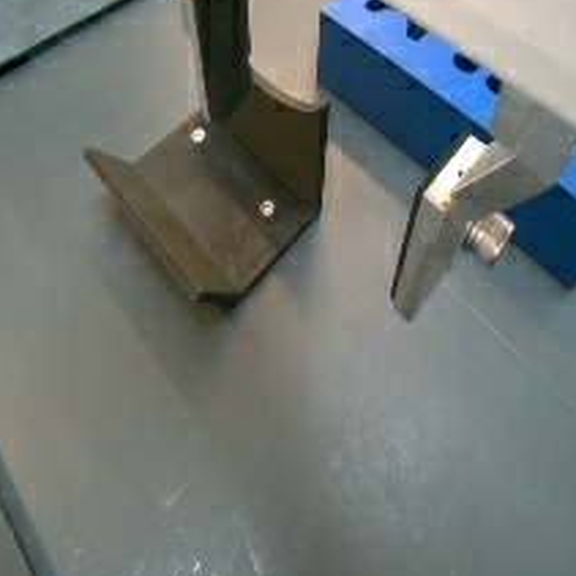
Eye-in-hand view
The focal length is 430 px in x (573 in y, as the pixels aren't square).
which is deeper pixel <378, 555> or pixel <389, 42>
Pixel <389, 42>.
which is deeper pixel <39, 75> or pixel <271, 96>
Pixel <39, 75>.
which is deeper pixel <541, 282> or pixel <244, 498>
Pixel <541, 282>.
is the dark fixture at <225, 192> further away than 200 mm from cam
(Y/N)
Y.
Give me the depth of pixel <429, 66>.
About 291 mm.
Please determine how far apart pixel <541, 282> and pixel <271, 96> are.
About 200 mm.
Roughly how far is the dark fixture at <225, 192> from pixel <378, 555> in the actual scene?
About 195 mm.
